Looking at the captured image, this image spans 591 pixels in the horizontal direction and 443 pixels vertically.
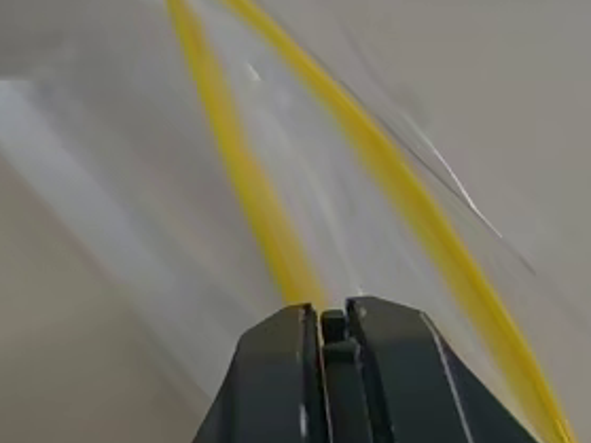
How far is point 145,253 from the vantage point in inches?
7.61

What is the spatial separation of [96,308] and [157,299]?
1.4cm

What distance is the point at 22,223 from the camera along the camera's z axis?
7.70 inches

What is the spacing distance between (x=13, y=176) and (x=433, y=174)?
145 mm

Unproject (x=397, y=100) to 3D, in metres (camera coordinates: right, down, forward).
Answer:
(0.037, -0.044, 0.308)

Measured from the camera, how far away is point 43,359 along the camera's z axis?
6.97 inches

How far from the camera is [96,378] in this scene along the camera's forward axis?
0.181 meters

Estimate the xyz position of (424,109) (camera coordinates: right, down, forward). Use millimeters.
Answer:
(48, -41, 314)

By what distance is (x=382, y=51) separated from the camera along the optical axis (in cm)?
32.3

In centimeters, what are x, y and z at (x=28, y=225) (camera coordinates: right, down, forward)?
(-6.3, 0.1, 19.6)

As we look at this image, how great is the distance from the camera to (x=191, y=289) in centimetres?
18.6

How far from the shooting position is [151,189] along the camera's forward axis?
198mm

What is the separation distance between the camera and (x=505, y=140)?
33.1 cm

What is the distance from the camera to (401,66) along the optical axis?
323 mm
